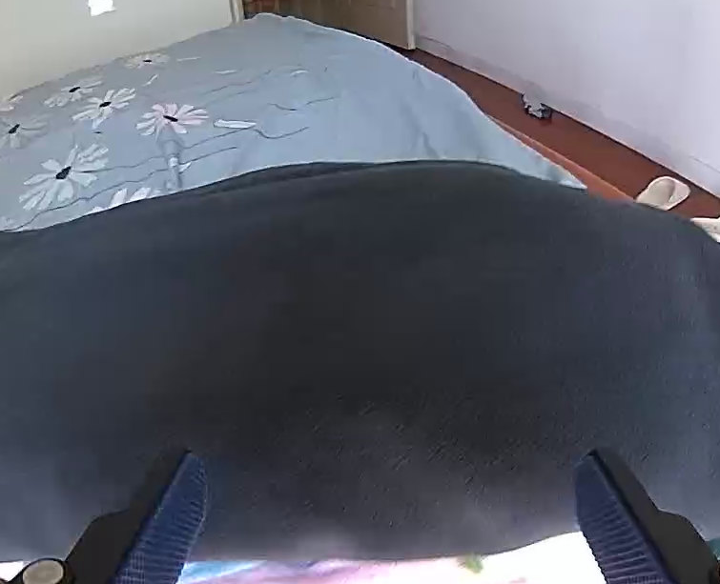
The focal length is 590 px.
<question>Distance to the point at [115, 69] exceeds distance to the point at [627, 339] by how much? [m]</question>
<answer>1.16 metres.</answer>
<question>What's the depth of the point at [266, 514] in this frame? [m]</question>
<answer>0.16 metres.</answer>
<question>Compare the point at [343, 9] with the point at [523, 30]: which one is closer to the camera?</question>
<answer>The point at [523, 30].</answer>
